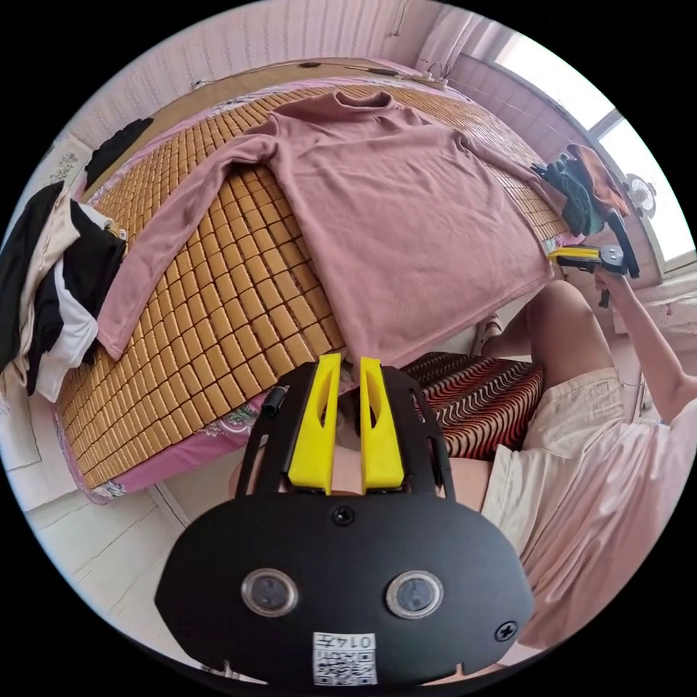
- Work out how far the spot at pixel (x=505, y=274) is from the camera's viewpoint.
- Around 10.5 in
- Work out how far the spot at pixel (x=233, y=356) is from the camera's viewpoint.
- Around 8.4 in
- Work out how far the spot at pixel (x=290, y=262) is from the camera's viewpoint.
- Around 9.1 in
- Work out how far the spot at pixel (x=464, y=295) is from the camera's viewpoint.
- Around 9.9 in
- Work out how far the spot at pixel (x=414, y=329) is from the camera's viewpoint.
- Around 9.5 in
